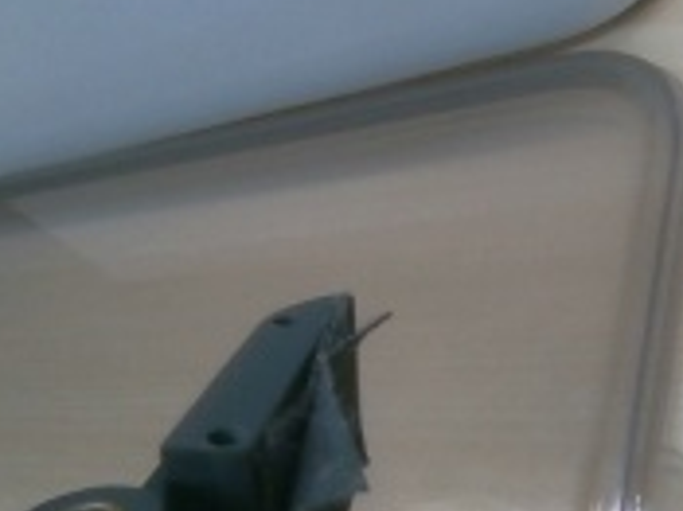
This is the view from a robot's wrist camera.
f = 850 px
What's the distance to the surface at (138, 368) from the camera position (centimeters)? Around 23.5 centimeters
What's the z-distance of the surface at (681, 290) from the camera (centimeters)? Around 15.4 centimeters
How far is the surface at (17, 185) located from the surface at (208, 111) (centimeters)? Around 10.4 centimeters
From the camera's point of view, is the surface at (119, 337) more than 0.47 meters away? No
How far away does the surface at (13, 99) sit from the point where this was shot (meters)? Around 0.294 meters
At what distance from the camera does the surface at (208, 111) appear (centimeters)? Around 27.6 centimeters
